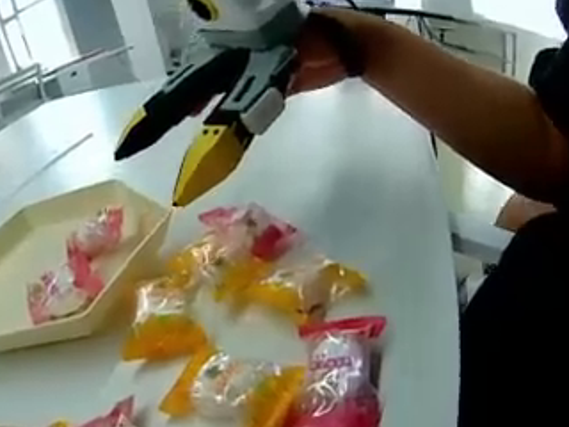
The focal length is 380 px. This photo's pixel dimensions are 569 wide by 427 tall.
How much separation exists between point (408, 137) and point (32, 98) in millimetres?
2595

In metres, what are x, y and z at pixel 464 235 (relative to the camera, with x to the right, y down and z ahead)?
(0.230, 0.016, 0.437)

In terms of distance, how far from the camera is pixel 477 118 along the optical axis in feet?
0.981

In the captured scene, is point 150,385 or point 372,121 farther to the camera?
point 372,121

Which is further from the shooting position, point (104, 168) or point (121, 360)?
point (104, 168)

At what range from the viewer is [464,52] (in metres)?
3.362

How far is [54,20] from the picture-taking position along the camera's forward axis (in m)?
3.606

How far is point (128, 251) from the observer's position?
0.287 metres

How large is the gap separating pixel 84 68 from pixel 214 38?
3018 millimetres

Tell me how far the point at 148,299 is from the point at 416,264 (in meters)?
0.188

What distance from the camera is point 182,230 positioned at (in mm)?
313

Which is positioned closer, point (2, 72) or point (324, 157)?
point (324, 157)

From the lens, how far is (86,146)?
22.17 inches

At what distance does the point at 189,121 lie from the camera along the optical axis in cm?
58.0

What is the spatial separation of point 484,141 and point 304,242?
197 mm

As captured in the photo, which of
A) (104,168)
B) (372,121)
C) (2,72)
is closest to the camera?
(104,168)

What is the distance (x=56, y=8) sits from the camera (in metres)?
3.480

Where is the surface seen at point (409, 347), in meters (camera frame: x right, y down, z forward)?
(0.076, 0.073, 0.201)

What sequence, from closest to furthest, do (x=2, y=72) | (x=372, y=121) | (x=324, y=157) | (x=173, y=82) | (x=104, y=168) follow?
1. (x=173, y=82)
2. (x=324, y=157)
3. (x=104, y=168)
4. (x=372, y=121)
5. (x=2, y=72)

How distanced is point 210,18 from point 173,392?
0.799ft

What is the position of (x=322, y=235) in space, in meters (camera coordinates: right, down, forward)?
(0.030, 0.017, 0.296)

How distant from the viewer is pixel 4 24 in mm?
3645
